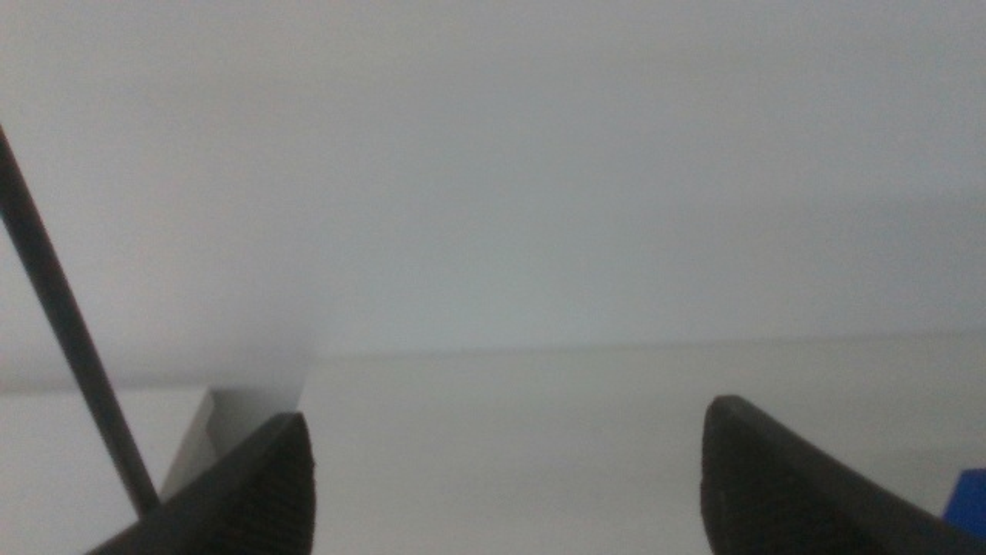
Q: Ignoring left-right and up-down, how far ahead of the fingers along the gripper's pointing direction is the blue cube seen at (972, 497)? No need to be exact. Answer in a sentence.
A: That'd be 23 cm.
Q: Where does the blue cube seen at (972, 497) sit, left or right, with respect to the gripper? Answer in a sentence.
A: It's right for the blue cube seen at (972, 497).
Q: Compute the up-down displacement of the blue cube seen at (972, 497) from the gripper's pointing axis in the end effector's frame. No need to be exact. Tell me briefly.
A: Approximately 19 cm down.
